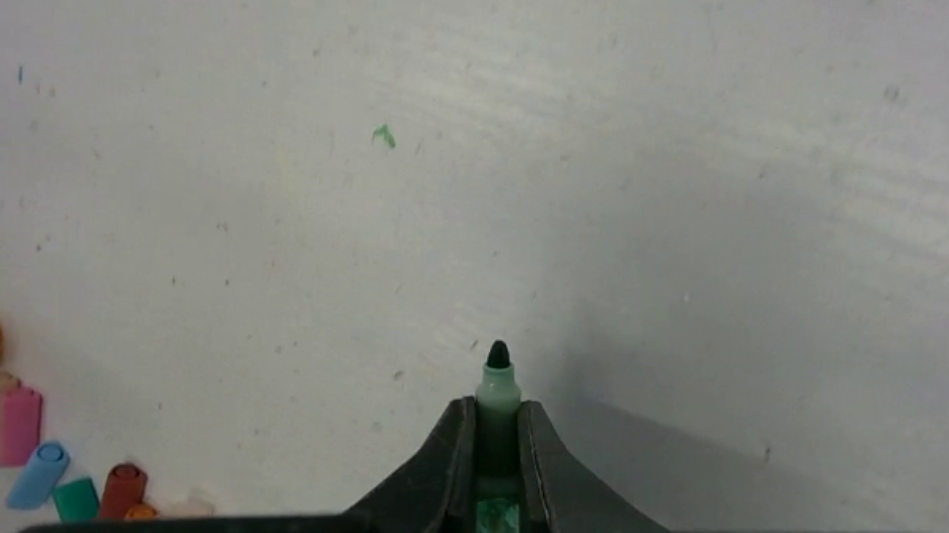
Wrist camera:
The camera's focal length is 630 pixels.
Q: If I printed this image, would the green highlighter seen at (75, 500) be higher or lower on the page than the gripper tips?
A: lower
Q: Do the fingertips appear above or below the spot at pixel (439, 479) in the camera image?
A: above
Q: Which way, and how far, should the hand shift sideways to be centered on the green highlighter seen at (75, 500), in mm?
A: left: 163 mm
